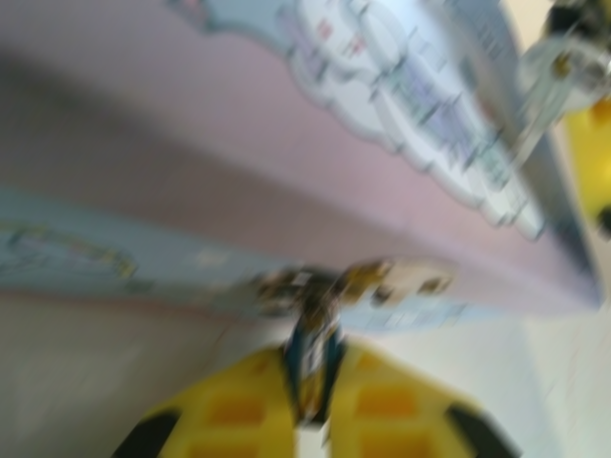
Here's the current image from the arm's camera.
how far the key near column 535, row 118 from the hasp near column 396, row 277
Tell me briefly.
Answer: It comes to 4.2 cm.
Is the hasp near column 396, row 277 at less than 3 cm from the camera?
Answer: No
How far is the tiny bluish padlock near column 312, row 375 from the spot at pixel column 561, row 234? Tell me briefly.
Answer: About 6.7 cm.
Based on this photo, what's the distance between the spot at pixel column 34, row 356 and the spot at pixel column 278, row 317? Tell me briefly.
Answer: Around 5.7 cm, point to point.
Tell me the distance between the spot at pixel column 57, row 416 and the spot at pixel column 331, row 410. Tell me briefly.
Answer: Straight line: 5.5 cm.
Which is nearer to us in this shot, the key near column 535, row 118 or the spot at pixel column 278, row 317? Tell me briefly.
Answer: It's the key near column 535, row 118.
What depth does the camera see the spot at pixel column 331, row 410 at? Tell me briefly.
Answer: About 6.2 cm from the camera.
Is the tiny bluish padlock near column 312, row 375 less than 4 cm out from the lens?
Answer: No
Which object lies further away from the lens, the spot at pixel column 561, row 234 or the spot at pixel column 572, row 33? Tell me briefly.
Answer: The more distant is the spot at pixel column 561, row 234.
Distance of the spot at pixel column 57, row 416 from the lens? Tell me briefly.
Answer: Depth: 7.4 cm.
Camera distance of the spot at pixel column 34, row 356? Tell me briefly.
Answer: 7.5 cm, roughly.
